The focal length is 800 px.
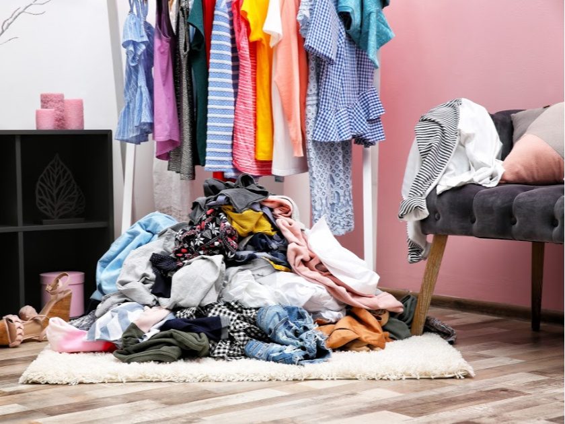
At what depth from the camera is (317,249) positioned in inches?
101

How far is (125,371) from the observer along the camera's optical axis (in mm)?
2084

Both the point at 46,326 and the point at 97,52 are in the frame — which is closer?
the point at 46,326

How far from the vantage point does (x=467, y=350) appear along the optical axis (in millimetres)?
2459

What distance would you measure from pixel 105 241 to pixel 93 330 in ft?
3.25

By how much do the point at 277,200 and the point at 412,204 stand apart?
0.46m

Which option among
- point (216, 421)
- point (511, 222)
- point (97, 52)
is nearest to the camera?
point (216, 421)

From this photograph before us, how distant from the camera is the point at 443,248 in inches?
102

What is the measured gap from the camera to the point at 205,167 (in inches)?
117

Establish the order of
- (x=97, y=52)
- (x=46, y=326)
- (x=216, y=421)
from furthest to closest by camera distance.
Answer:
(x=97, y=52)
(x=46, y=326)
(x=216, y=421)

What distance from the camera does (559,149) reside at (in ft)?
8.21

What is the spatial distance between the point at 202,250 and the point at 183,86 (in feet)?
2.80

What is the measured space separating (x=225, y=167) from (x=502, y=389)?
142 centimetres

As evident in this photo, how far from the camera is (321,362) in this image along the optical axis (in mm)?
2193

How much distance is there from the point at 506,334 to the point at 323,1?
4.41 feet

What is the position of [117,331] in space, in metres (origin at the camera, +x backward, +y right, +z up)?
(-2.34, -0.48, -0.35)

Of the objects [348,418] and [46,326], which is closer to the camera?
[348,418]

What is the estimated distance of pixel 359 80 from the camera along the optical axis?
3088 millimetres

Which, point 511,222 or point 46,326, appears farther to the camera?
point 46,326

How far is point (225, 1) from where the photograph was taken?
301 cm

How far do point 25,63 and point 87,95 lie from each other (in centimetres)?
31

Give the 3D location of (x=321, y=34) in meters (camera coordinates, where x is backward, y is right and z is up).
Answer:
(-2.89, 0.14, 0.64)

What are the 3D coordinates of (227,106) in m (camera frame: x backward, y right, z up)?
(-2.99, -0.21, 0.40)
